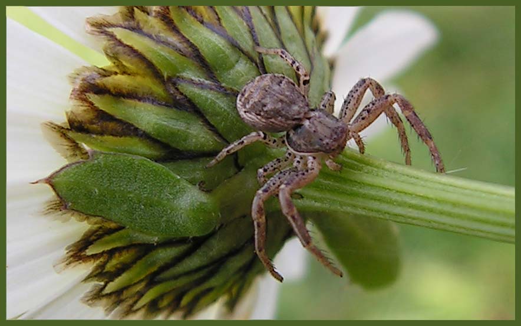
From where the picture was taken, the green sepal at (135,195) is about 5.2 cm away.
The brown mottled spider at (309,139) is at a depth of 6.0 cm.
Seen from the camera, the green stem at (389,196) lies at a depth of 5.5 cm.
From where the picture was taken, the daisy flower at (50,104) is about 5.6 cm away.
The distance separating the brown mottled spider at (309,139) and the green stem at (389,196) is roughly 0.7 cm.
